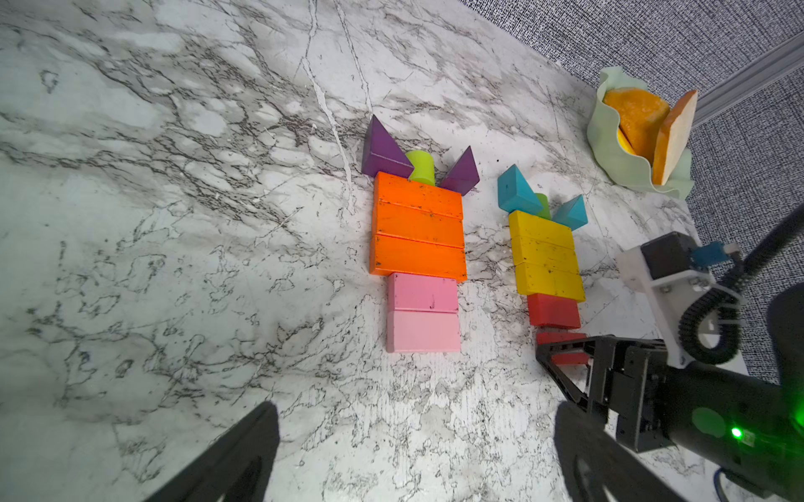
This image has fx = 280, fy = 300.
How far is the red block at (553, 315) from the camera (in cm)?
28.0
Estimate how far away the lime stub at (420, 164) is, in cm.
27.2
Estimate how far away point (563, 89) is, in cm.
48.7
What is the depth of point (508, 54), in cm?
44.0
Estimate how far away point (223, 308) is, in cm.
18.1
